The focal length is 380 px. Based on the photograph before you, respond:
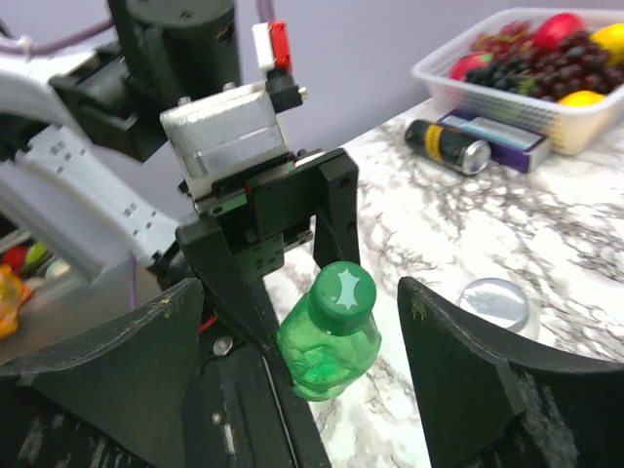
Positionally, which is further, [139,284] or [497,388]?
[139,284]

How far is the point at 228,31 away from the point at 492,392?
0.21 meters

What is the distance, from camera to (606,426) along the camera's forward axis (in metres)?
0.05

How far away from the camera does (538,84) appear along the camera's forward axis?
0.56 meters

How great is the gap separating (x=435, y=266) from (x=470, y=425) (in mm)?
461

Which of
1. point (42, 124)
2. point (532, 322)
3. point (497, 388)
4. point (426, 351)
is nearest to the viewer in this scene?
point (497, 388)

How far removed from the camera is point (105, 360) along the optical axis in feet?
0.26

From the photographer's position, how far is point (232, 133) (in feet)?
0.48

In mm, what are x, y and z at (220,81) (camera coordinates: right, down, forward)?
(-54, -89, 218)

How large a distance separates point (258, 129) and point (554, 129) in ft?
1.76

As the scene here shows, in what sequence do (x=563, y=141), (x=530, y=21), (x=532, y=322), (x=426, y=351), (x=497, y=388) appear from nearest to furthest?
(x=497, y=388) → (x=426, y=351) → (x=532, y=322) → (x=563, y=141) → (x=530, y=21)

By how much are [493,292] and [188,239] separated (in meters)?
0.26

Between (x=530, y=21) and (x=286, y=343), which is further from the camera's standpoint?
(x=530, y=21)

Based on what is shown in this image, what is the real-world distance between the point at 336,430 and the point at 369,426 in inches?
1.42

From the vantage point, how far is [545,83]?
0.54 m

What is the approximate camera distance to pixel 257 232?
0.756 ft

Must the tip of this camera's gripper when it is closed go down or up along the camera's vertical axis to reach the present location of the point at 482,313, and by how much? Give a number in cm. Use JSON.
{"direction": "down", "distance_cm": 4.4}

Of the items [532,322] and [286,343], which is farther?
[532,322]

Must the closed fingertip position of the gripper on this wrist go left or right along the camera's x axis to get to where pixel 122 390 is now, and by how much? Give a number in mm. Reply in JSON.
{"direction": "left", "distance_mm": 38}

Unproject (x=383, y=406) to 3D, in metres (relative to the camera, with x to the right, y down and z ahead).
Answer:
(0.076, 0.186, 0.417)

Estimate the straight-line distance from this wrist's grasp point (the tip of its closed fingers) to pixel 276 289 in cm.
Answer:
45.2

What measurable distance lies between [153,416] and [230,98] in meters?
0.11

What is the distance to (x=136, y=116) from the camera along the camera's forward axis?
0.862 ft

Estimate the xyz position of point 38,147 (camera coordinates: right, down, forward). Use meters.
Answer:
(-0.311, -0.100, 0.426)

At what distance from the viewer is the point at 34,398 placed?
0.196ft

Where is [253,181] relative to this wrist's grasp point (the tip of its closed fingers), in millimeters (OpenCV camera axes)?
(-26, -48, 53)

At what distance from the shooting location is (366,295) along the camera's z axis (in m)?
0.17
